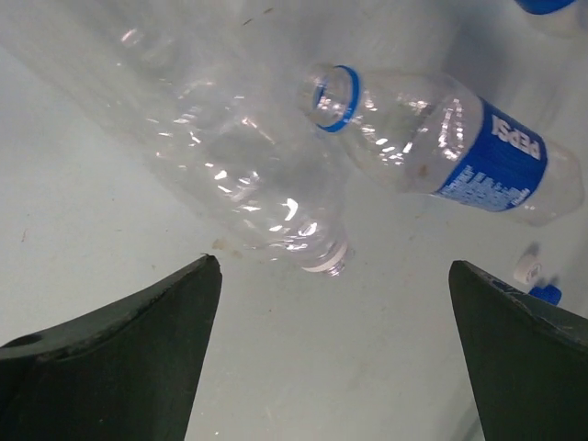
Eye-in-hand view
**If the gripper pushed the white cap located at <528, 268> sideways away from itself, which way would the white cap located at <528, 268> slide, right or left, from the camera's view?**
Right.

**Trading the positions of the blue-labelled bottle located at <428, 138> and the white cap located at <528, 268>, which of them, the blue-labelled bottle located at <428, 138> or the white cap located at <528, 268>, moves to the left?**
The white cap.

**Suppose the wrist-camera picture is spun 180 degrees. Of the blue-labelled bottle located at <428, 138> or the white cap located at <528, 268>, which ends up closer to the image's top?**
The white cap.

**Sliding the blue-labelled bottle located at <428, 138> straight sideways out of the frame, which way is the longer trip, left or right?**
Left.

